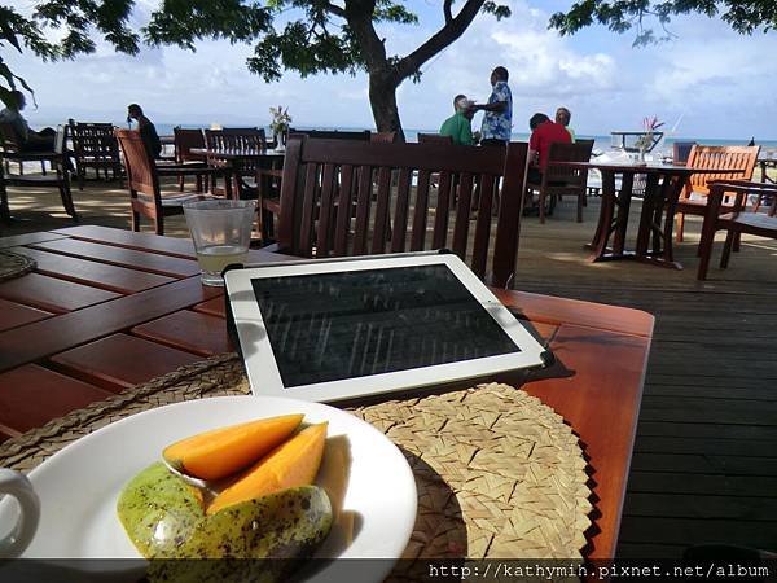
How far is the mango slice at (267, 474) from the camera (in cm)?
32.3
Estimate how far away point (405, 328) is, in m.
0.57
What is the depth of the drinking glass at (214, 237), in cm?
84.8
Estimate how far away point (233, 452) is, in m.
0.34
